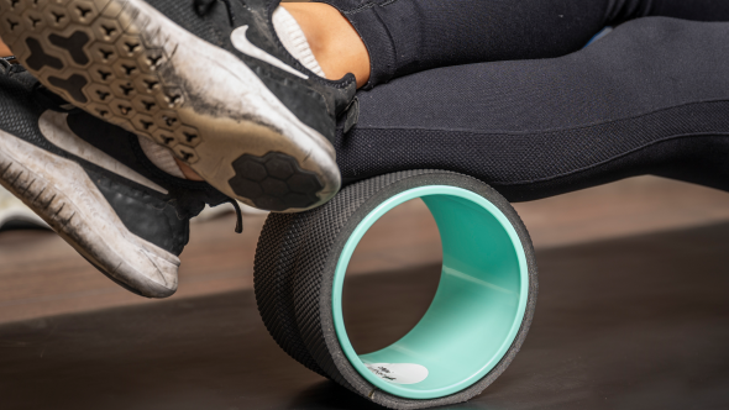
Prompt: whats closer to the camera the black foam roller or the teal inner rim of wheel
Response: The black foam roller

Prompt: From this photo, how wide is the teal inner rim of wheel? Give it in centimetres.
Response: 13.7 cm

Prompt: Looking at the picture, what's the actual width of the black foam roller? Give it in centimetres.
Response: 12.4 cm

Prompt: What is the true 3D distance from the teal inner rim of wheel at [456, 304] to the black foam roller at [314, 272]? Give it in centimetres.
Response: 15.3 cm

